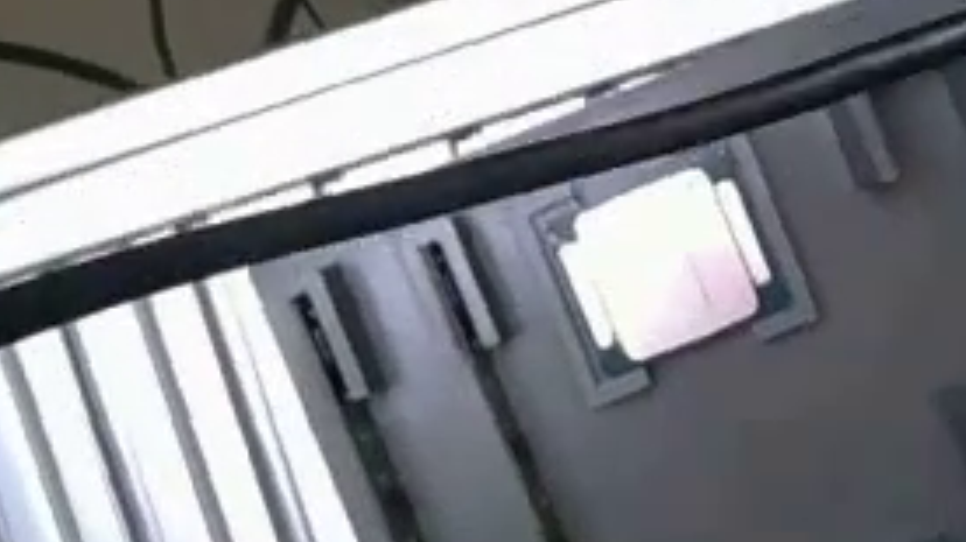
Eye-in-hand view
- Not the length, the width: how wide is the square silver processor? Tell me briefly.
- I'd say 4.9 centimetres.
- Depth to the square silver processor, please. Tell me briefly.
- 35.7 centimetres, roughly.
